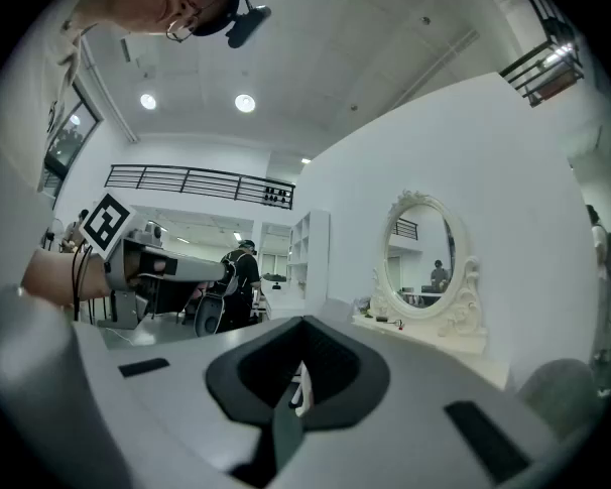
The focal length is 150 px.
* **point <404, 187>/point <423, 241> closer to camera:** point <423, 241>
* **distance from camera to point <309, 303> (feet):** 4.6
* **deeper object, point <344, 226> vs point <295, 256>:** point <295, 256>
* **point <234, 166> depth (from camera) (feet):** 8.5
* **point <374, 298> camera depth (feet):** 3.0
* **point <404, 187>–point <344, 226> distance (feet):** 2.1
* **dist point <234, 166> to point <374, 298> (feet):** 10.2
